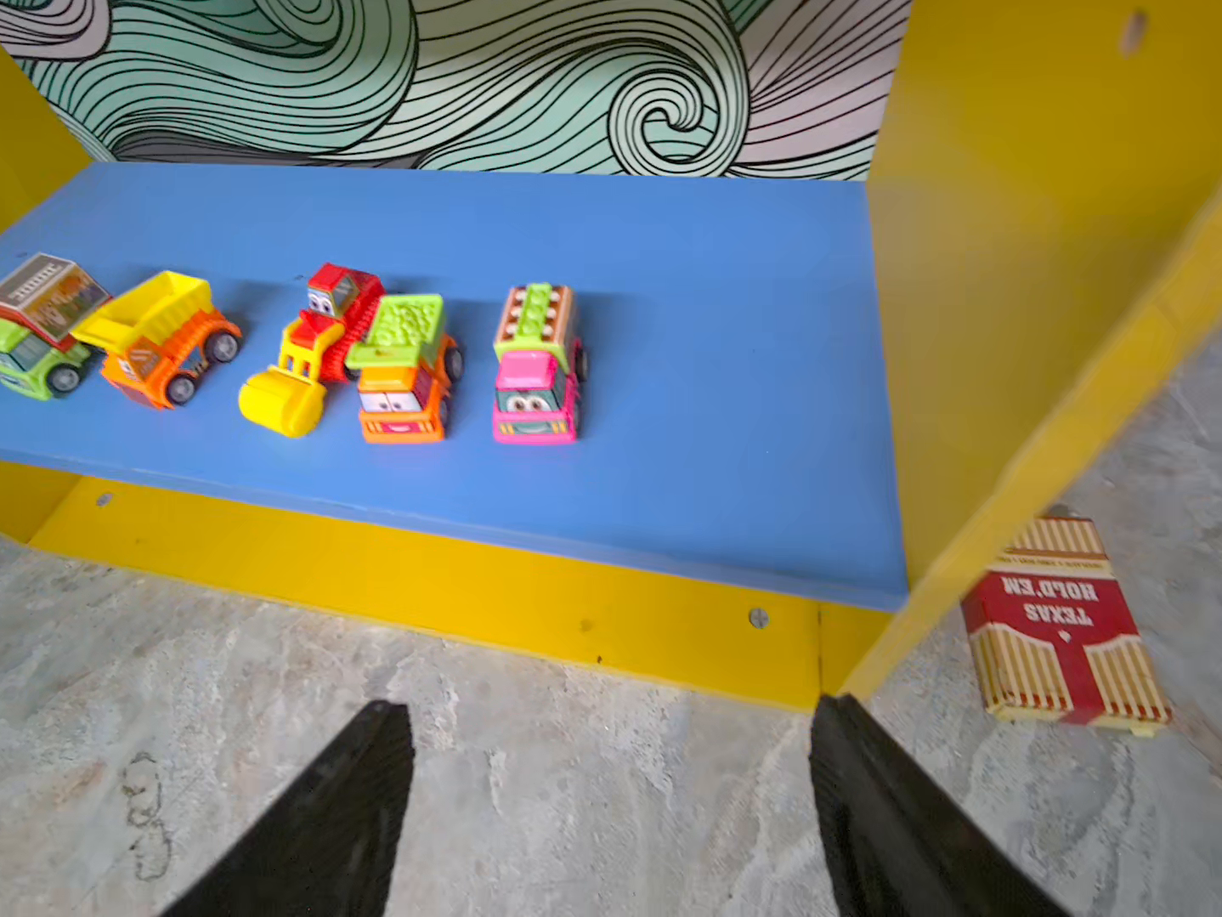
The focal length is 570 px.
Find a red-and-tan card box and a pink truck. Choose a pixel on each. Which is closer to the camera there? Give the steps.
Red-and-tan card box: at (1058, 620), depth ≈ 27.2 cm
Pink truck: at (535, 376), depth ≈ 19.4 cm
Depths: 19.4 < 27.2
Answer: pink truck
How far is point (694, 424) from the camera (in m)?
0.206
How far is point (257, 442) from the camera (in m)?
0.223
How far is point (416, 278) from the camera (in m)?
0.268
